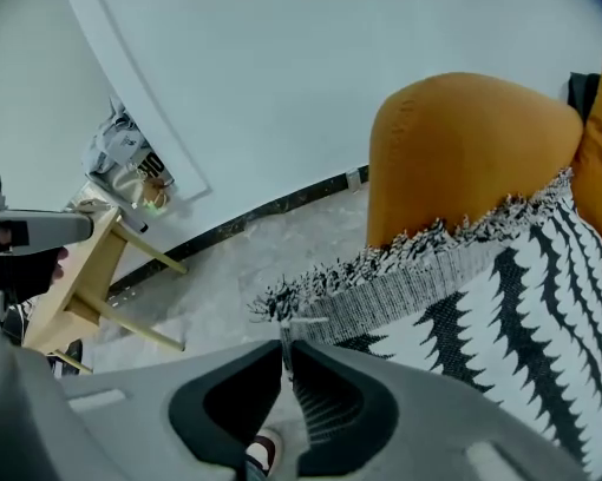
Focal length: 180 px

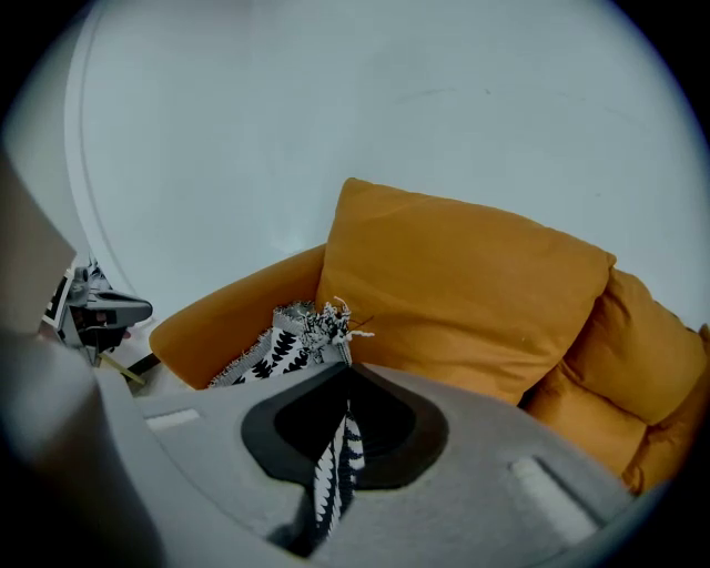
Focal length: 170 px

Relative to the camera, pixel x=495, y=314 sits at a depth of 6.3 inches.
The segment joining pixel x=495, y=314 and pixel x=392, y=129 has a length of 17.5 inches.
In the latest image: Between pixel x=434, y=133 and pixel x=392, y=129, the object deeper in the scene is pixel x=392, y=129.
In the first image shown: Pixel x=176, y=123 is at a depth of 19.0 inches.
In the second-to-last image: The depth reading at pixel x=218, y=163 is 24.9 inches.
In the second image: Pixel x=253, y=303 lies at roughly 14.3 inches from the camera.
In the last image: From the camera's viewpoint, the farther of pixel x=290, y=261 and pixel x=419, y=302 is pixel x=290, y=261.
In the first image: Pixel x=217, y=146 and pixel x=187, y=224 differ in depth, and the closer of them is pixel x=217, y=146.
